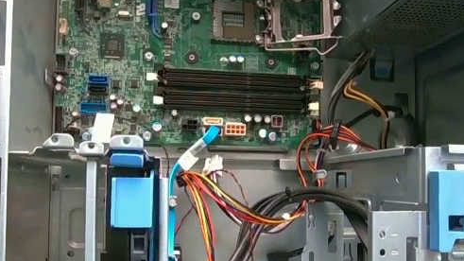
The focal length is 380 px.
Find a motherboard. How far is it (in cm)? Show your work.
Position in the image: (164, 21)
Endpoints: (58, 43), (315, 43)
Span in pixels = 315 - 58 = 257 px
True span ≈ 23.3 cm
Distance from the camera = focal length × true span / span in pixels = 380 × 23.3 / 257 = 34.5 cm
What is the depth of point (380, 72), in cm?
38.2
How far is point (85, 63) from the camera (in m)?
0.331
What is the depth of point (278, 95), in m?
0.352
